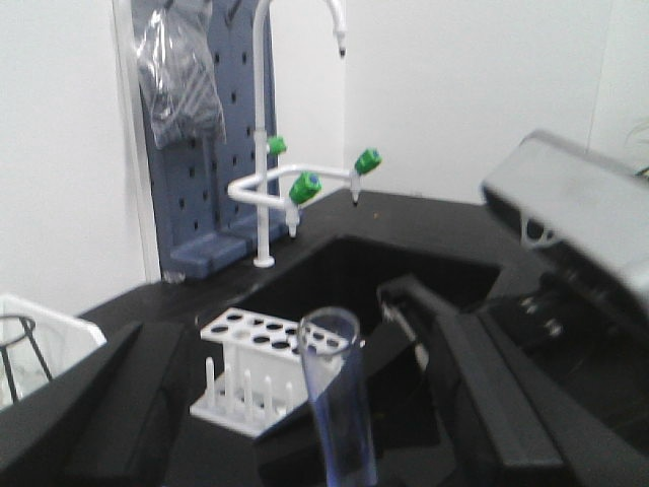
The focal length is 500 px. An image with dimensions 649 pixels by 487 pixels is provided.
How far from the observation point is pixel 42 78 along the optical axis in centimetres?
75.3

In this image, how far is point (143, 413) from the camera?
0.090 metres

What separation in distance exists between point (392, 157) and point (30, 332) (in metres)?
1.220

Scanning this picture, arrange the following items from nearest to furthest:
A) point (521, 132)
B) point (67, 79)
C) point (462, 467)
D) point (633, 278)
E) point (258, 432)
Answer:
point (462, 467), point (633, 278), point (258, 432), point (67, 79), point (521, 132)

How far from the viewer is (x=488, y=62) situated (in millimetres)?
1375

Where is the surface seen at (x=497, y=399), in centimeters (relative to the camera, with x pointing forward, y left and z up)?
(9.1, -3.3, -3.2)

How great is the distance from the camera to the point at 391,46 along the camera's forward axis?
1.492 meters

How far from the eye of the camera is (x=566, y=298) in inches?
8.31

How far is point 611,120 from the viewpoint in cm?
132.0

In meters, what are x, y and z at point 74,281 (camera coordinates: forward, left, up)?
(0.856, 0.405, -0.100)

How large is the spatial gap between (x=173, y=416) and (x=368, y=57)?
154.7cm

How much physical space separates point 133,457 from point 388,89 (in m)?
1.546

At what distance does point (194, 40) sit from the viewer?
3.047ft

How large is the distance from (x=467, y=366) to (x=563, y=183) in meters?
0.114

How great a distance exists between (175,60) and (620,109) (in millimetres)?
1117

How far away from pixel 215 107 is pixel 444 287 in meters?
0.630

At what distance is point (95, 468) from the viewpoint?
77 mm

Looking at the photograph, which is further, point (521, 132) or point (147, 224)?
point (521, 132)

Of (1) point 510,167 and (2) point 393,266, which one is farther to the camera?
(2) point 393,266

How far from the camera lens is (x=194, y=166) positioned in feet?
3.350

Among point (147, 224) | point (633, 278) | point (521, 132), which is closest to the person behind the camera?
point (633, 278)

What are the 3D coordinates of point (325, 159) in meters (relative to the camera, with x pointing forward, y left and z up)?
(1.586, -0.038, 0.199)
